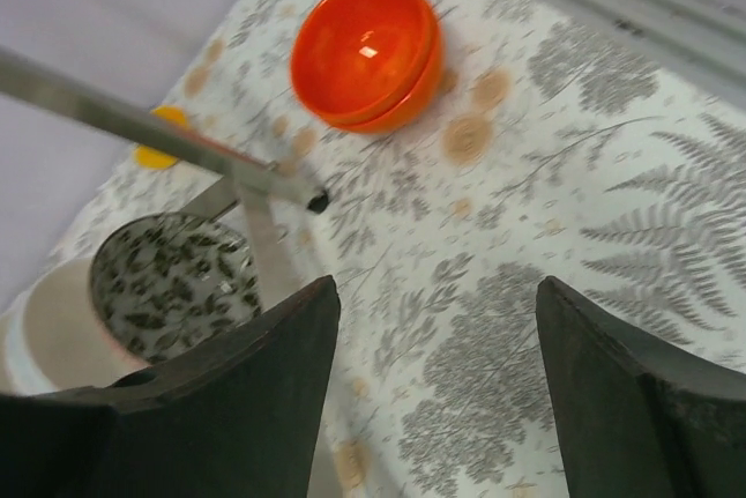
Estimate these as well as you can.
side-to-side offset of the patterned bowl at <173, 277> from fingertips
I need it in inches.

Roughly 7 in left.

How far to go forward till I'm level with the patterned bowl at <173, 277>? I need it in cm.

About 12 cm along the axis.

